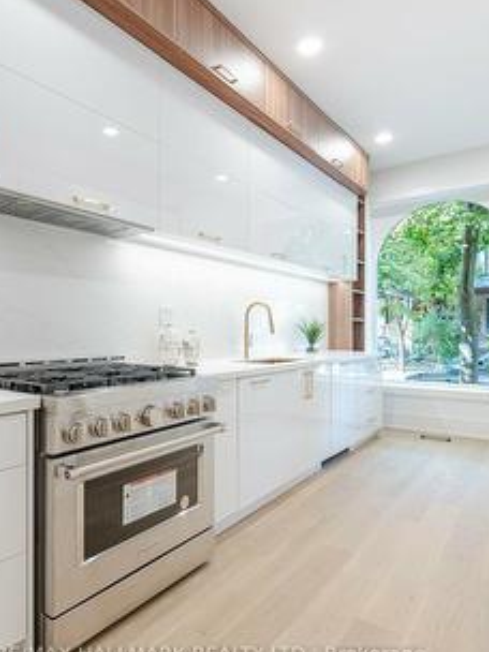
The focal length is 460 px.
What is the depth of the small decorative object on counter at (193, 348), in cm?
268.6
